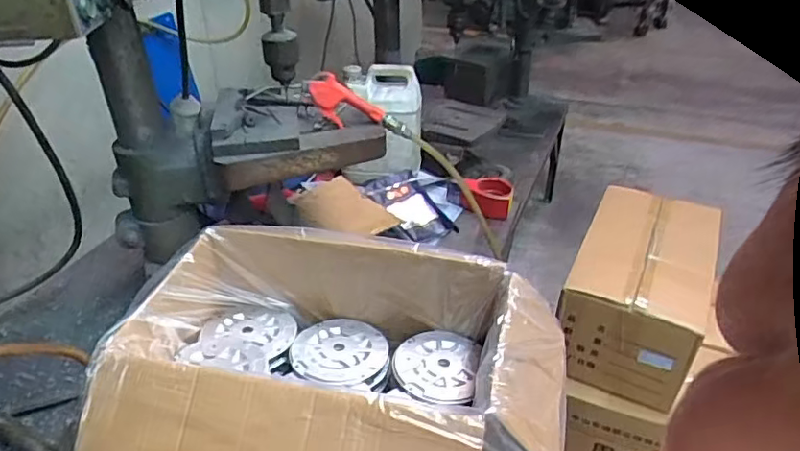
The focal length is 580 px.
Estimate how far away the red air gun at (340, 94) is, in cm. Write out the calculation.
Edge pixels: (315, 75), (380, 123)
True size ≈ 12.7 cm
Size in the image = √((380 - 315)² + (123 - 75)²) = 81 px
Distance = focal length · true size / size in the image = 580 · 12.7 / 81 = 90.9 cm
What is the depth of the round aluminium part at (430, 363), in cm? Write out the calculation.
Edge pixels: (390, 365), (478, 365)
True size ≈ 11.9 cm
Size in the image = 478 - 390 = 88 px
Distance = focal length · true size / size in the image = 580 · 11.9 / 88 = 78.4 cm
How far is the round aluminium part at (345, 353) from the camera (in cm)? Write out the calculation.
Edge pixels: (288, 352), (389, 352)
True size ≈ 14.3 cm
Size in the image = 389 - 288 = 101 px
Distance = focal length · true size / size in the image = 580 · 14.3 / 101 = 82.1 cm
